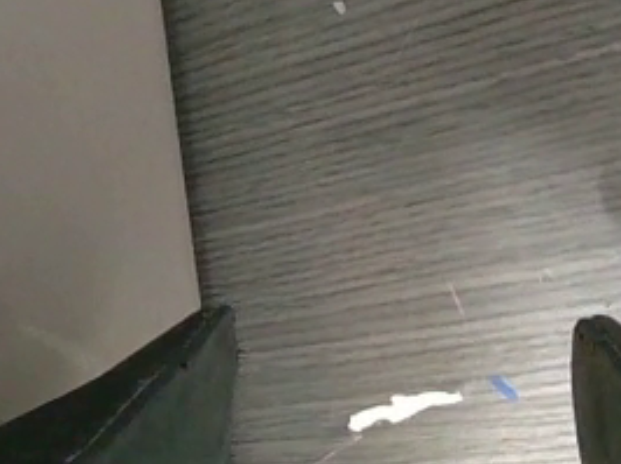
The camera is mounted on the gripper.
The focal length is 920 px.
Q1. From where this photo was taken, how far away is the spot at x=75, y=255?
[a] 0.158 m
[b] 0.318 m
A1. a

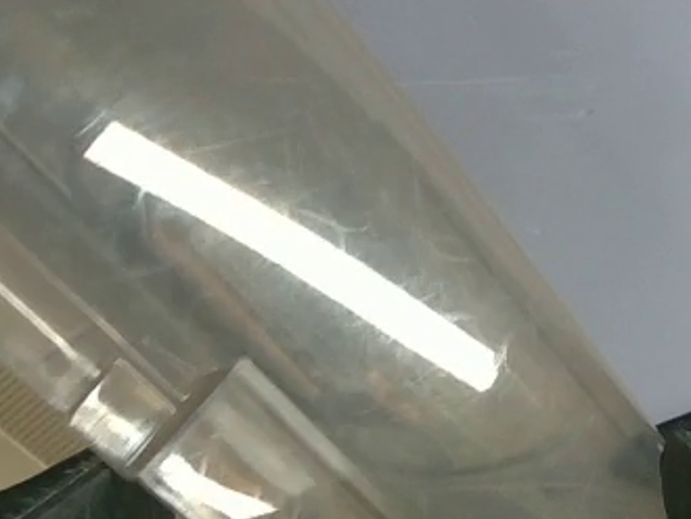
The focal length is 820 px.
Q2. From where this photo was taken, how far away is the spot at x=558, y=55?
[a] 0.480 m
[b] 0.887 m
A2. a

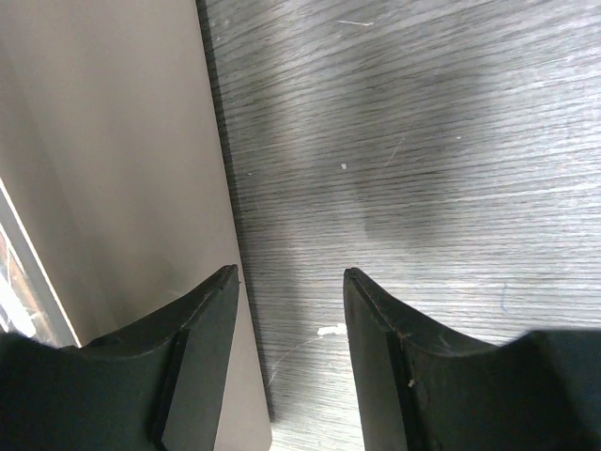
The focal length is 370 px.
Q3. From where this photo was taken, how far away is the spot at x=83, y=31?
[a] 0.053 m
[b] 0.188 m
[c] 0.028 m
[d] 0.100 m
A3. d

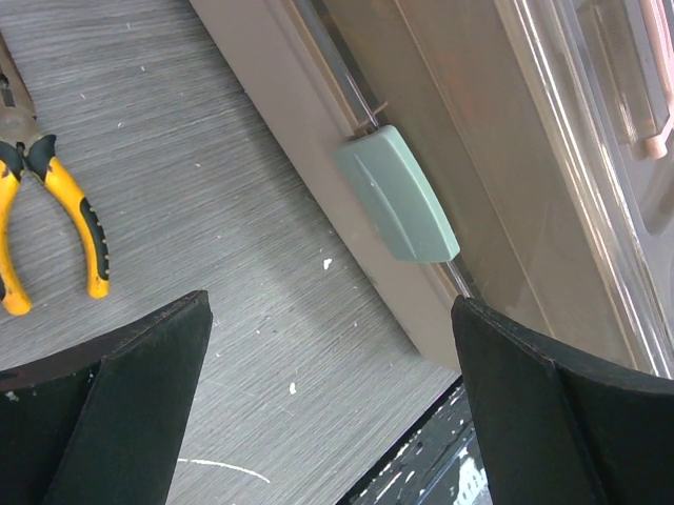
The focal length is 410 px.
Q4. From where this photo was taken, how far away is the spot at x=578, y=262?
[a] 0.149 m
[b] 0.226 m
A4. b

